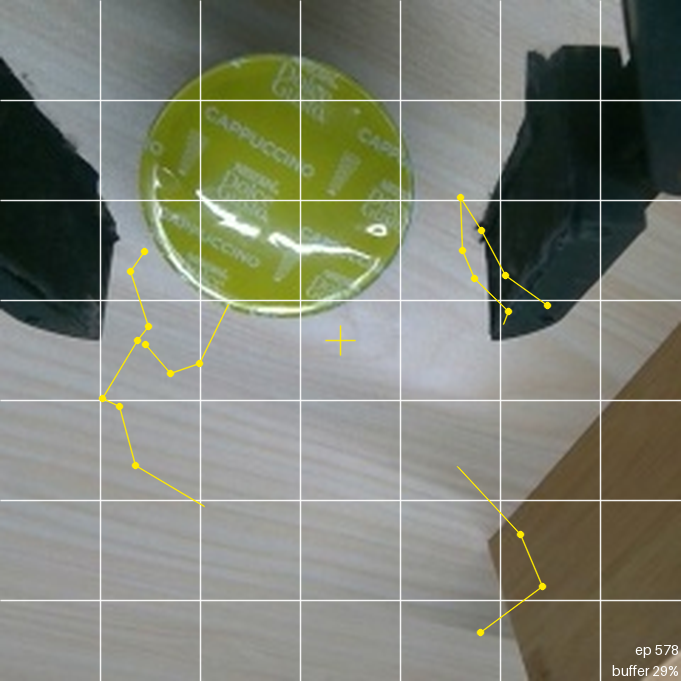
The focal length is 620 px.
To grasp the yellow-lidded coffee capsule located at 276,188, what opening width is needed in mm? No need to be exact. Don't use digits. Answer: fifty-one millimetres
